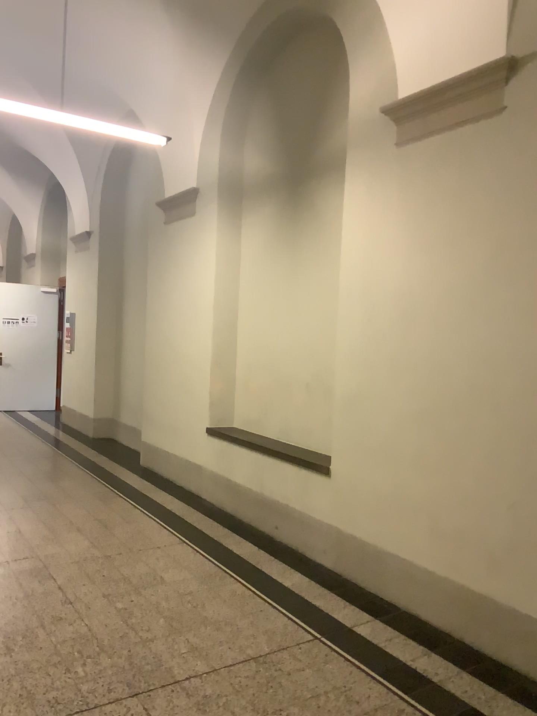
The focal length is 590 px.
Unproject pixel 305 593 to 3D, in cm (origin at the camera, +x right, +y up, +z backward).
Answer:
(23, -150, -365)

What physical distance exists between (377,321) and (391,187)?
2.77ft

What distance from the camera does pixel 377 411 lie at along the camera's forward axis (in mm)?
3781

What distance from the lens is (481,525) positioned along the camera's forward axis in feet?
10.2

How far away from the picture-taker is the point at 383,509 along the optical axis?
3717mm

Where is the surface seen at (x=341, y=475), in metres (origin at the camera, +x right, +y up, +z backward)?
(0.51, -0.86, -4.06)

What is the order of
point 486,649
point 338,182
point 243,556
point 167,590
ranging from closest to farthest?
point 486,649 → point 167,590 → point 243,556 → point 338,182

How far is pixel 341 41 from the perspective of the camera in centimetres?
441

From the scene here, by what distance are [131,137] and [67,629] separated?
322cm

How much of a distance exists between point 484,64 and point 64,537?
4.14m

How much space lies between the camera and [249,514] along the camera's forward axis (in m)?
4.98

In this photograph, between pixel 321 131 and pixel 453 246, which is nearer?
pixel 453 246

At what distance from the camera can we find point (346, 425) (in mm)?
4012

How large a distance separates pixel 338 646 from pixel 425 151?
2.80 meters

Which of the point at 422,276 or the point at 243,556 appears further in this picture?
the point at 243,556

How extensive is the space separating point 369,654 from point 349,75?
3585mm

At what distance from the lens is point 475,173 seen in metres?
3.19

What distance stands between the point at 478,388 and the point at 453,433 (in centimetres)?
30

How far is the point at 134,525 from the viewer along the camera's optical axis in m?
4.72

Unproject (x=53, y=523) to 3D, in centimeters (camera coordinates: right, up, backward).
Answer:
(-169, -137, -469)

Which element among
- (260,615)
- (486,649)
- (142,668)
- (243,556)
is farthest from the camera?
(243,556)

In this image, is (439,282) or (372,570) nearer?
(439,282)

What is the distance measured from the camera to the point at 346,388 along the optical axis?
4.02 metres
